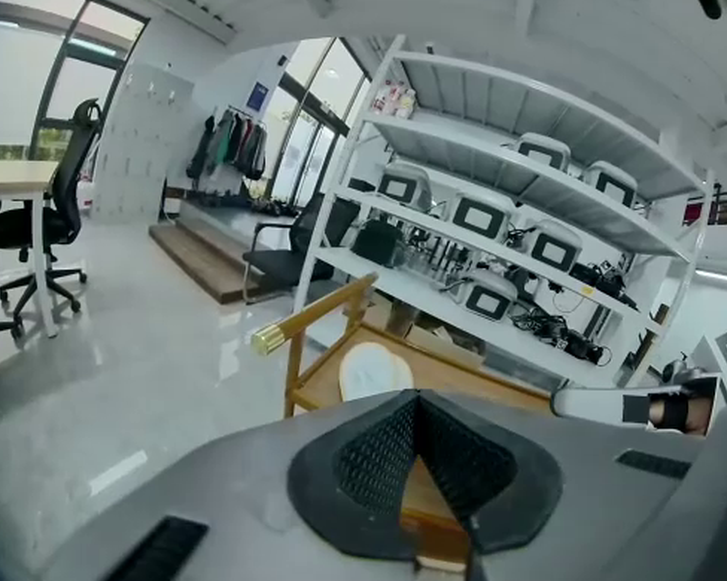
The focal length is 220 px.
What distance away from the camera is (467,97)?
1023 mm

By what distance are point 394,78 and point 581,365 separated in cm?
196.5

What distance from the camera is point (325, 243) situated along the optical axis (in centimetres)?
134.5

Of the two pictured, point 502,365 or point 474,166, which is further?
point 502,365

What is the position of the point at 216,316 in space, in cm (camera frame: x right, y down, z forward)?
(-104.0, 18.5, 152.4)

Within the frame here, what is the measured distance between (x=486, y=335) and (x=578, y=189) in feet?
2.65

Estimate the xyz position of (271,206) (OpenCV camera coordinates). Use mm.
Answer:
(-1754, -1543, 4082)

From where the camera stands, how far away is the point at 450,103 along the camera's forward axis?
3.844 feet

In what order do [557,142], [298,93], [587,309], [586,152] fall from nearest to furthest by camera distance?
1. [557,142]
2. [586,152]
3. [587,309]
4. [298,93]

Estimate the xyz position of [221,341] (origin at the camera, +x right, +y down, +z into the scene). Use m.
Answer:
(-0.886, 0.315, 1.332)

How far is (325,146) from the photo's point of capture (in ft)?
17.51

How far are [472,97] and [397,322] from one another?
1.47 meters

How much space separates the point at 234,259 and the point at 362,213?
125.5 cm

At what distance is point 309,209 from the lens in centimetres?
179.2

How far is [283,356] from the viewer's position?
4.677 feet

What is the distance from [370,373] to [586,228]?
1.71 meters

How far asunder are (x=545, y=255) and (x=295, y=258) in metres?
1.67

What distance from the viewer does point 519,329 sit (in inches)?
44.38

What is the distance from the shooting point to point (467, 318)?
106.9 centimetres

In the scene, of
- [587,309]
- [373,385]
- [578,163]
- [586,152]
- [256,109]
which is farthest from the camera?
[256,109]

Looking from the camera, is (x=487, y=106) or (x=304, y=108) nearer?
(x=487, y=106)

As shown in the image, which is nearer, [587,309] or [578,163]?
[578,163]

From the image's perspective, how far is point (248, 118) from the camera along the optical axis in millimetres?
2994
